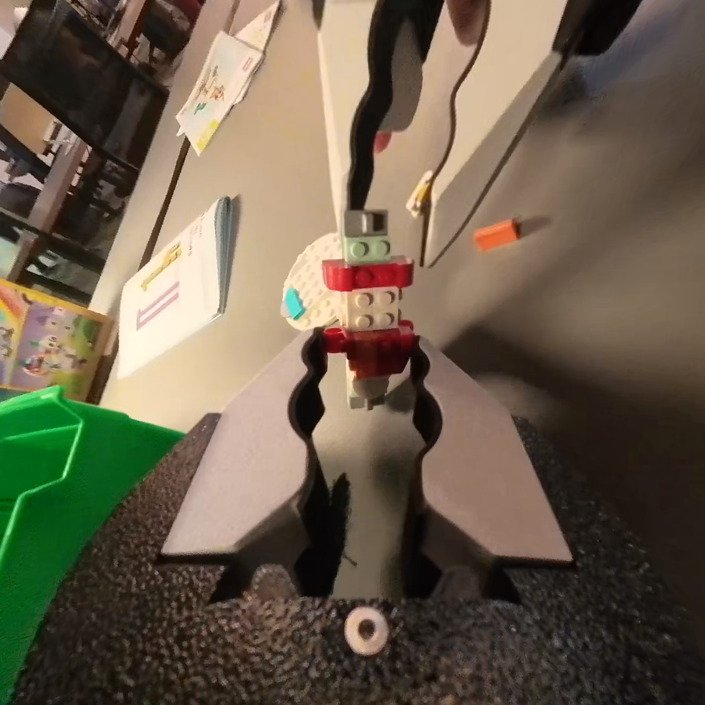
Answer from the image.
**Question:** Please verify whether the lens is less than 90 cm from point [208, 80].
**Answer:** yes

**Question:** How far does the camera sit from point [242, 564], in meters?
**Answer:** approximately 0.061 m

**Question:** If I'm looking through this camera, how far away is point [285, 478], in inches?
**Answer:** approximately 3.0 in

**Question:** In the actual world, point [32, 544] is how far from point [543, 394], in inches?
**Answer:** approximately 6.8 in

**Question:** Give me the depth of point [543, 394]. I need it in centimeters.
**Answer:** approximately 12.7 cm

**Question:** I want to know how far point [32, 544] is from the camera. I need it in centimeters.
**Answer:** approximately 11.3 cm

